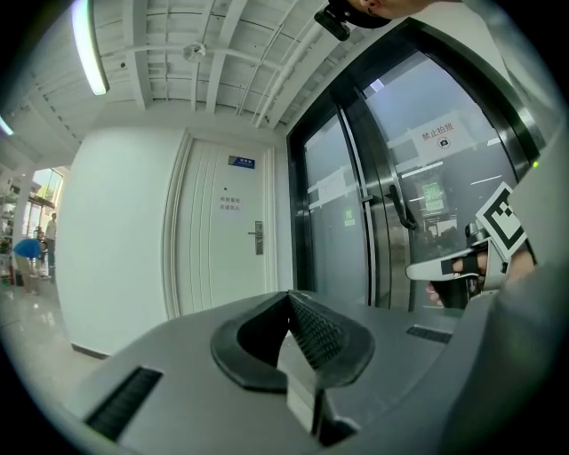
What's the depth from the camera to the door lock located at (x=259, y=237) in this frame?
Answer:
130.7 centimeters
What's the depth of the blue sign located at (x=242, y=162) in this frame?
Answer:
134.9 centimeters
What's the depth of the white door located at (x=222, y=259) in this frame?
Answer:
112.1 centimeters
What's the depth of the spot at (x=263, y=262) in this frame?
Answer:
128.6 centimeters
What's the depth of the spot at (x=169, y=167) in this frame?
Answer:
94.5 centimeters
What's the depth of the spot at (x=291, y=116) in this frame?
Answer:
159.7 centimeters
